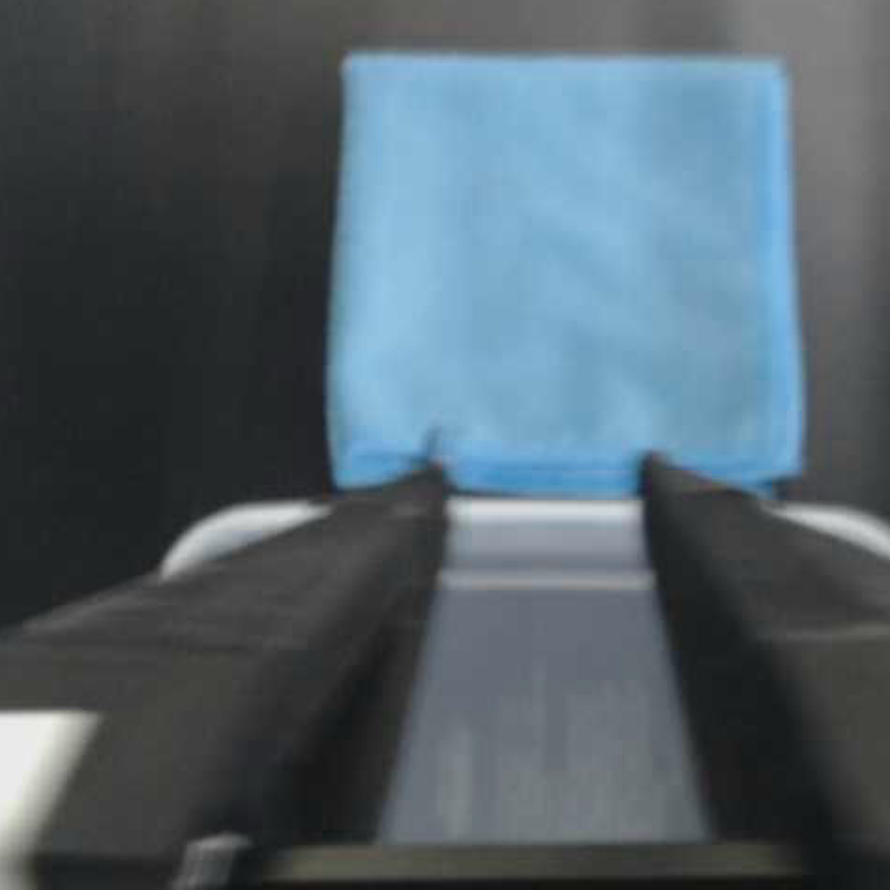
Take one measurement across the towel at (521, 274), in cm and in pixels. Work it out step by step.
Actual size ≈ 15.4 cm
Opposite edges: (335, 272), (794, 278)
Size in the image = sqrt((794 - 335)^2 + (278 - 272)^2) = 459 px
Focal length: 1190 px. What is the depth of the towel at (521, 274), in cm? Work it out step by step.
Distance = focal length * actual size / size in the image = 1190 * 15.4 / 459 = 39.9 cm
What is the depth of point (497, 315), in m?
0.395
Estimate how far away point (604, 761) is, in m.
0.342
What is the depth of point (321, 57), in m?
0.436
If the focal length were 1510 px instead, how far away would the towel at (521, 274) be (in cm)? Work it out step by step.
Distance = focal length * actual size / size in the image = 1510 * 15.4 / 459 = 50.7 cm
